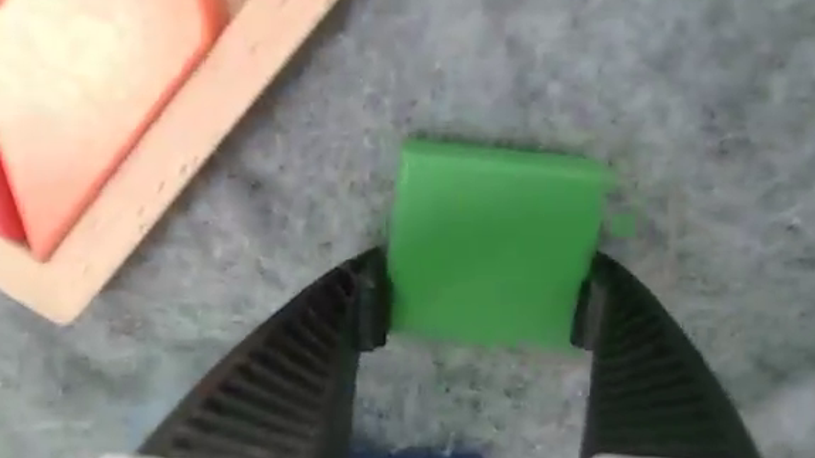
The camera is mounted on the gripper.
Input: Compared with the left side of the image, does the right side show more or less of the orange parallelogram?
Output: less
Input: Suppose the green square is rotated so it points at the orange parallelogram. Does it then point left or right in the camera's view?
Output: left
